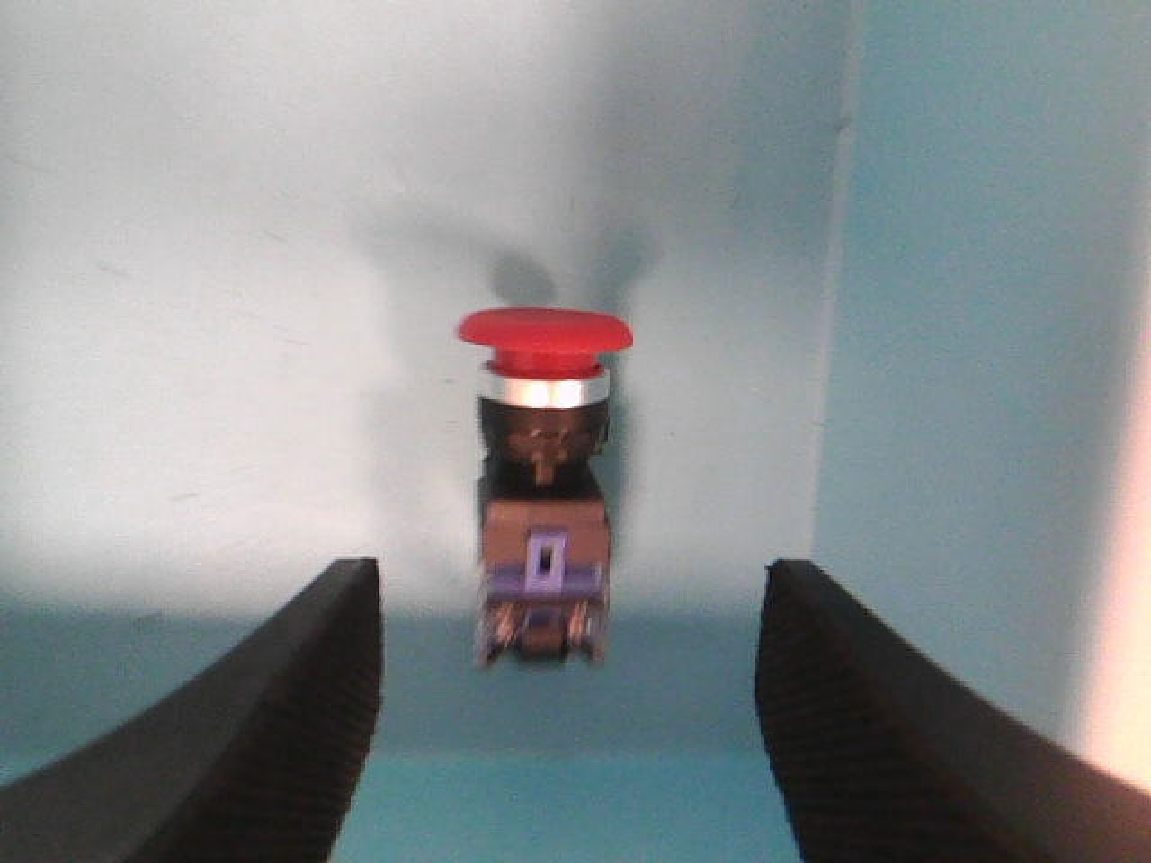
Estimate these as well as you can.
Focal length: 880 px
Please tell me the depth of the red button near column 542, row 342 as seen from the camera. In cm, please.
Close to 19.0 centimetres.
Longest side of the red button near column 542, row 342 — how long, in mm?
36 millimetres, roughly.
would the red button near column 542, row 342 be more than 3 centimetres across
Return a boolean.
false
